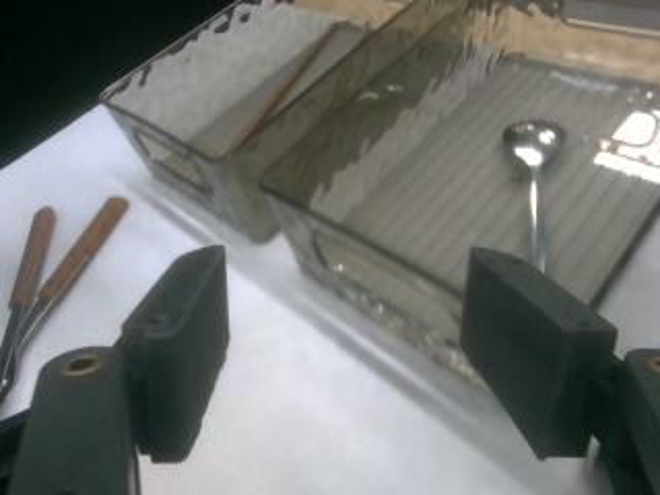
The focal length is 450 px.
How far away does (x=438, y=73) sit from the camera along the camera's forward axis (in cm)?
30.9

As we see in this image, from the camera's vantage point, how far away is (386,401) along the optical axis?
0.731 feet

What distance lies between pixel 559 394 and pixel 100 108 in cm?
51.0

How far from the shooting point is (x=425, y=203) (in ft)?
0.96

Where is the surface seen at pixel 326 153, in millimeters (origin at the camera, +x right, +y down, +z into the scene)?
(-2, -53, 256)

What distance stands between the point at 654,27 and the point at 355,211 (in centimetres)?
22.6

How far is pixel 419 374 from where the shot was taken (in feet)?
0.75

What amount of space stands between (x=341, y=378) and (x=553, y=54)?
11.66 inches

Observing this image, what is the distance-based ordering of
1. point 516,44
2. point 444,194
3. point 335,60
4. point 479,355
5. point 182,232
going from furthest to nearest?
point 335,60, point 516,44, point 182,232, point 444,194, point 479,355

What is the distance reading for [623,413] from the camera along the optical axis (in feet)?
0.21

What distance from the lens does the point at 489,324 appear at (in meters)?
0.09

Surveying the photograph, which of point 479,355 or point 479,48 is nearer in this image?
point 479,355

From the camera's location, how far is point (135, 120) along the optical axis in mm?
288

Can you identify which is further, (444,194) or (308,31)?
(308,31)

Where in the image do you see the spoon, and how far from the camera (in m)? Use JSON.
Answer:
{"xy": [533, 163], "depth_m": 0.291}

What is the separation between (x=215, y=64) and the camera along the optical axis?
381mm

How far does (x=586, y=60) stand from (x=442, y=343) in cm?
26.5

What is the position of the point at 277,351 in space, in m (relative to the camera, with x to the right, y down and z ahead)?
(-0.030, 0.058, 0.250)
